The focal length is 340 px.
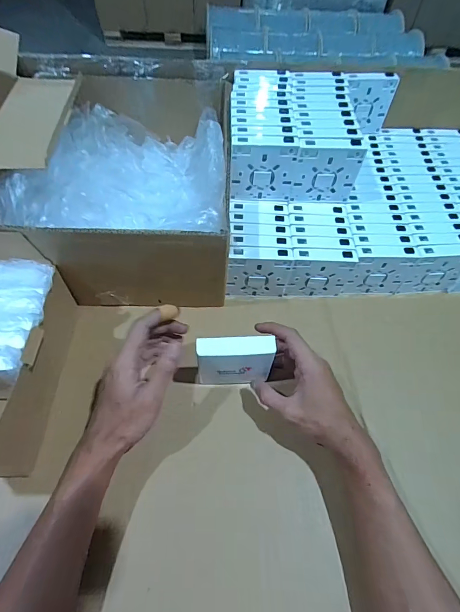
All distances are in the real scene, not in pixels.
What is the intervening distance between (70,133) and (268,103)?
0.286 meters

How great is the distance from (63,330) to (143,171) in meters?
0.288

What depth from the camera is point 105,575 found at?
1.039ft

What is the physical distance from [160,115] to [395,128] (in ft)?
1.357

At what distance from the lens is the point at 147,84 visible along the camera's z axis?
0.534m

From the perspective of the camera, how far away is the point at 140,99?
547 millimetres

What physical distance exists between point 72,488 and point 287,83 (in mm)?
575

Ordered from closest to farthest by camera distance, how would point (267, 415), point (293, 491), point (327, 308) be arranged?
point (293, 491)
point (267, 415)
point (327, 308)

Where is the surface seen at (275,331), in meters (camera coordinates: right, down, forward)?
(0.052, 0.029, 0.389)

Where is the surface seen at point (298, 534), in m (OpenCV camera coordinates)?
(0.071, 0.238, 0.350)

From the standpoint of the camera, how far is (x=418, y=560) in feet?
0.937

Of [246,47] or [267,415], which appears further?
[246,47]

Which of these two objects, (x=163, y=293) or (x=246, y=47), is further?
(x=246, y=47)

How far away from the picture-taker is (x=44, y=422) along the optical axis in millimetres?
389

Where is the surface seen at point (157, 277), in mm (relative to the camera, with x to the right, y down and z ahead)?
(-94, -37, 440)

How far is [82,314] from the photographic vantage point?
46.6 centimetres

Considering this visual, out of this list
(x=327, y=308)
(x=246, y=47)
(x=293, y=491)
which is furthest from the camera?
(x=246, y=47)

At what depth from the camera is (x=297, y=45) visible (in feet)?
6.863

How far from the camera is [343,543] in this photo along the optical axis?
33.7cm

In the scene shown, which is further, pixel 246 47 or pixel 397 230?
pixel 246 47

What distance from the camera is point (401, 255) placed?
45.2 cm

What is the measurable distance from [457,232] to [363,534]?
16.05 inches

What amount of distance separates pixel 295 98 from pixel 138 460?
51.6 centimetres
